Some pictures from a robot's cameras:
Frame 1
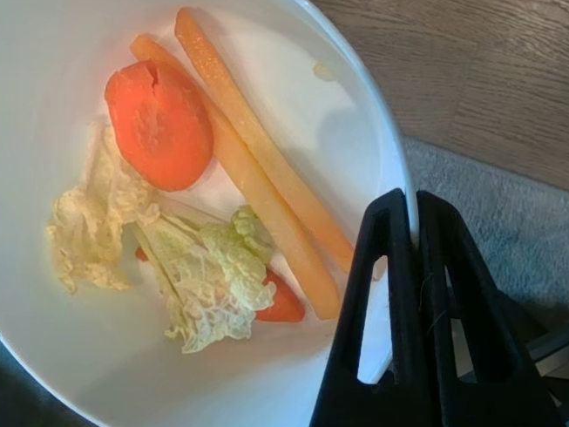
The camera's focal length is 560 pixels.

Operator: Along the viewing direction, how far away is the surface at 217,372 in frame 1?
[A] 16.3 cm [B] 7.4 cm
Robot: A
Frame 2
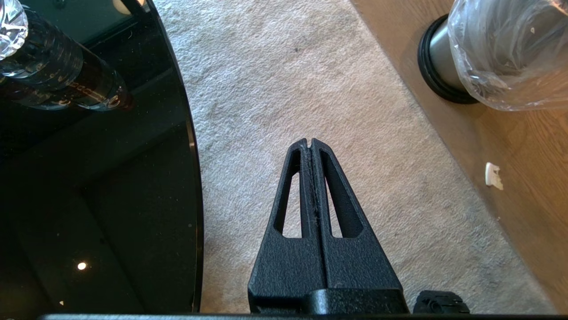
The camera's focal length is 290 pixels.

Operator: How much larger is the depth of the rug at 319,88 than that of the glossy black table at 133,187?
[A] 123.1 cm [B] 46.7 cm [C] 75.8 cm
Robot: B
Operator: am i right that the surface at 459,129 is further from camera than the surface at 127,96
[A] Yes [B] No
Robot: A
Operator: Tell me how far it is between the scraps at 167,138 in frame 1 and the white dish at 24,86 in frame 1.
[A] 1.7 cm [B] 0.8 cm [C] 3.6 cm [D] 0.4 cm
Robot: C
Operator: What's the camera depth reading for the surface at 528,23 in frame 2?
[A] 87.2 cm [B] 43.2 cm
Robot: B
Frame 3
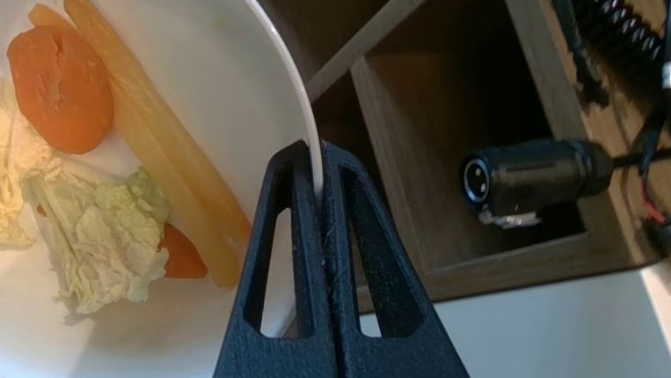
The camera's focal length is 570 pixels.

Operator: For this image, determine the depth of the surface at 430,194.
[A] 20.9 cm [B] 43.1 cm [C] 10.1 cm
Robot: B
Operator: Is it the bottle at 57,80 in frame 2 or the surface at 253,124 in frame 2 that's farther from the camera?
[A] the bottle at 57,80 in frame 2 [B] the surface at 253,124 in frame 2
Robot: B
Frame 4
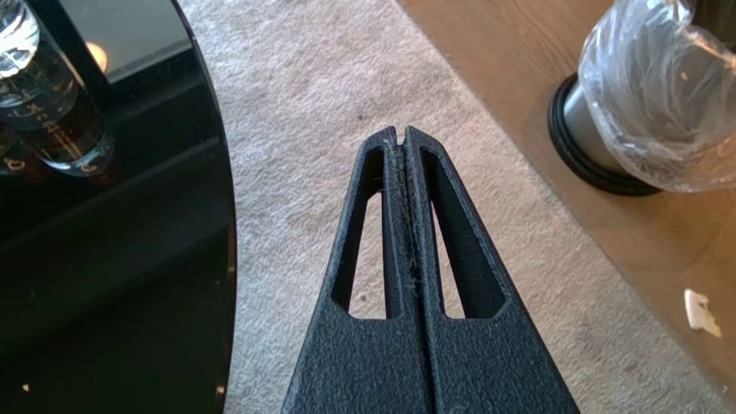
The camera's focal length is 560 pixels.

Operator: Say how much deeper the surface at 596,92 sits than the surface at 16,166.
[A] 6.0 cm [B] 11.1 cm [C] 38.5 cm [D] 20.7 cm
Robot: C
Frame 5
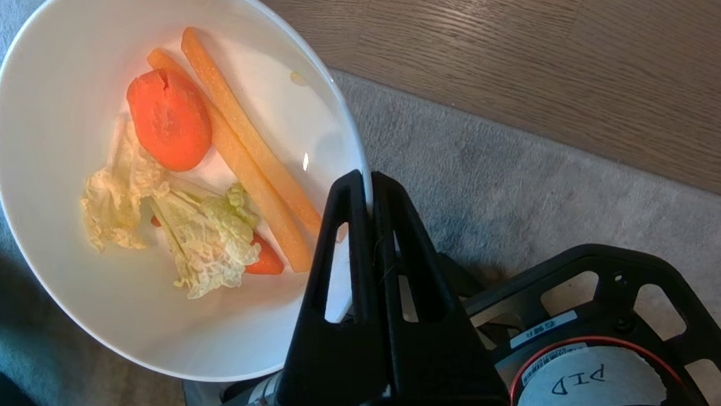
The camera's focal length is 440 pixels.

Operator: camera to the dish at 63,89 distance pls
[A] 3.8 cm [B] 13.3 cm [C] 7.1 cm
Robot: B
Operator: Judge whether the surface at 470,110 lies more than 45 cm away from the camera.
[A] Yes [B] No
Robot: A
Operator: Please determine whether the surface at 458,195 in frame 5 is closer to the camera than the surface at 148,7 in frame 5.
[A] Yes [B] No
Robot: B
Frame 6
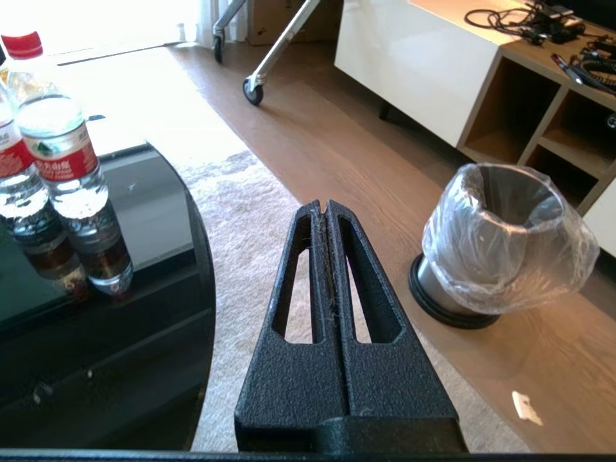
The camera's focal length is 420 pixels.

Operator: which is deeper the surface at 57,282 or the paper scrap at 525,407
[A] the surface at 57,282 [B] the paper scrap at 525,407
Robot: B
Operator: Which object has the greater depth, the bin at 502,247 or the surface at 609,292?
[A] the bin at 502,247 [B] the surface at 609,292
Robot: B
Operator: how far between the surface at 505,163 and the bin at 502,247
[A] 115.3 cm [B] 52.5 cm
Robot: B
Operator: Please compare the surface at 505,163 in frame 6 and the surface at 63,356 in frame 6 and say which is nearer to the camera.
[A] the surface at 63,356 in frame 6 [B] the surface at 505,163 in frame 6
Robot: A
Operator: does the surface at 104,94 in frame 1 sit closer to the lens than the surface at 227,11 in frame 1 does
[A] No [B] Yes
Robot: A
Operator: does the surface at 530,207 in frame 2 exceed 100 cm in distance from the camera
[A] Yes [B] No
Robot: B
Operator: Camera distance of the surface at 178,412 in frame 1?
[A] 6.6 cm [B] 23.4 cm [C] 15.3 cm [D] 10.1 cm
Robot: C
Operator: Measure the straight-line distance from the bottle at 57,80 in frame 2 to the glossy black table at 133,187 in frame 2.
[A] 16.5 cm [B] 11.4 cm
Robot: B
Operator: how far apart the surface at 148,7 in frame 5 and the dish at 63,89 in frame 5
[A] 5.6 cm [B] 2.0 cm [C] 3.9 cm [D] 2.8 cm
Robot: C
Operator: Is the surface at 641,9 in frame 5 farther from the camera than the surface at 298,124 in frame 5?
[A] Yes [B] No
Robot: A
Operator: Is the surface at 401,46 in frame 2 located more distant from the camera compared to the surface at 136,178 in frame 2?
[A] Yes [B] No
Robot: A
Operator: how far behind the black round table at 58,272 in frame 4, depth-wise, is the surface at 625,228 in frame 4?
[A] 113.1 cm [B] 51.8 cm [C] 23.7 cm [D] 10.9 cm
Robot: B
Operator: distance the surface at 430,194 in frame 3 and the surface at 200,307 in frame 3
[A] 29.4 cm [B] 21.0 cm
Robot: A
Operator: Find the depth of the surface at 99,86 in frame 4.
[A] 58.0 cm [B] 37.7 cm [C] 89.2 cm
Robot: B
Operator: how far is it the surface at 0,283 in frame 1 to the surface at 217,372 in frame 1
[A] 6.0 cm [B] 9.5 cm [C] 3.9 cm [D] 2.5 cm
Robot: A
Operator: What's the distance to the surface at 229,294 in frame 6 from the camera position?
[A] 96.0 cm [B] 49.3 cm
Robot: A
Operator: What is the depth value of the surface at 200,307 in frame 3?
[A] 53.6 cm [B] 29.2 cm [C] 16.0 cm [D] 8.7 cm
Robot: C
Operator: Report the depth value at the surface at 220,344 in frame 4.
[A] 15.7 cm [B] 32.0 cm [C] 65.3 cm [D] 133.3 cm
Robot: B
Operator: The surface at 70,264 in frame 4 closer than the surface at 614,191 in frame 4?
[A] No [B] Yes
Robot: B
